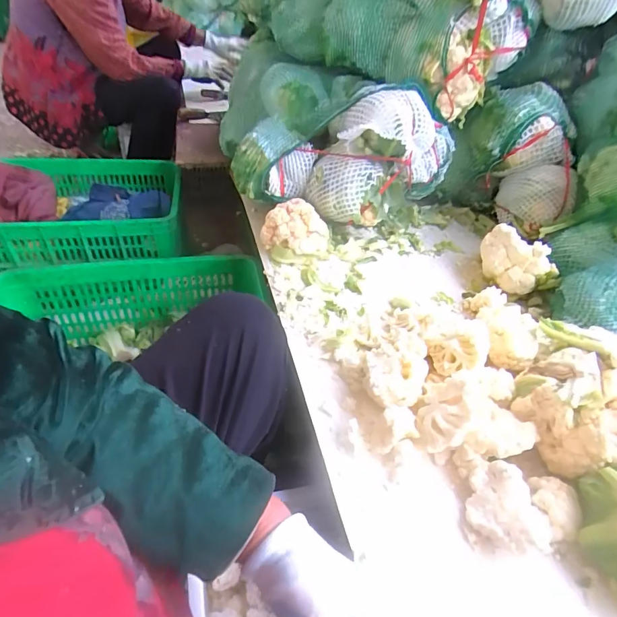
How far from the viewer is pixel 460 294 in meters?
0.782

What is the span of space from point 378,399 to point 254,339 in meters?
0.185

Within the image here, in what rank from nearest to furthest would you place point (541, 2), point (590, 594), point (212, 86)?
point (590, 594), point (541, 2), point (212, 86)

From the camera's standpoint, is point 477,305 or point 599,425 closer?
point 599,425

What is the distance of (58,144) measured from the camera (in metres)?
1.422

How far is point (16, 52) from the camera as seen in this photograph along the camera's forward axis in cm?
139.3

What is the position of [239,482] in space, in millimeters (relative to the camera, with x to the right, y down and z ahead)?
(-57, 144, 344)

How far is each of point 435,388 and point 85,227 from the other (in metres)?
0.882

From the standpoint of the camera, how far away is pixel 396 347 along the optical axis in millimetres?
592

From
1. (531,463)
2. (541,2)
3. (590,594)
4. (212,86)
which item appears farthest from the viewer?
(212,86)

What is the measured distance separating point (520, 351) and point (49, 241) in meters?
1.044

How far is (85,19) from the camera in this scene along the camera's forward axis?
123.2cm

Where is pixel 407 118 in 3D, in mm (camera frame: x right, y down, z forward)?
(176, -337, 734)

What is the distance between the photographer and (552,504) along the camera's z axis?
47.7cm

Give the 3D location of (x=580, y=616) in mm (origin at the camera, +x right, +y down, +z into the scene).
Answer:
(281, 317, 427)

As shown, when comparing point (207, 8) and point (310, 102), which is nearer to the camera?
point (310, 102)

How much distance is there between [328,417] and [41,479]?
0.385 meters

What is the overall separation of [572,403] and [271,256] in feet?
1.770

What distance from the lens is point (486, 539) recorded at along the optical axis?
0.470 m

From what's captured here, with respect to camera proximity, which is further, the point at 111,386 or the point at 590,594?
the point at 590,594

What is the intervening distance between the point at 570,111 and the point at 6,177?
1.374 metres

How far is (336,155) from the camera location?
80.3 cm

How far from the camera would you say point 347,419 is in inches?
21.94
